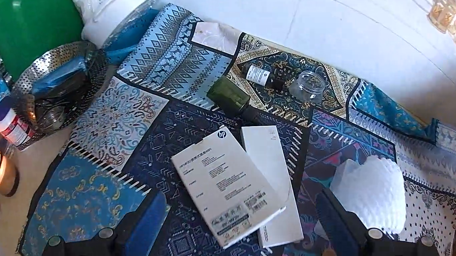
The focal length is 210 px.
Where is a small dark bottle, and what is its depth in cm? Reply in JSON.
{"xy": [274, 80], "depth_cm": 32.6}
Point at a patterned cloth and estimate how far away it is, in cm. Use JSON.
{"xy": [166, 63], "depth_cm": 33.1}
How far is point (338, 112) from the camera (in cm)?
33.9
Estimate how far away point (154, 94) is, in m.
0.297
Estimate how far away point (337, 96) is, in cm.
35.8
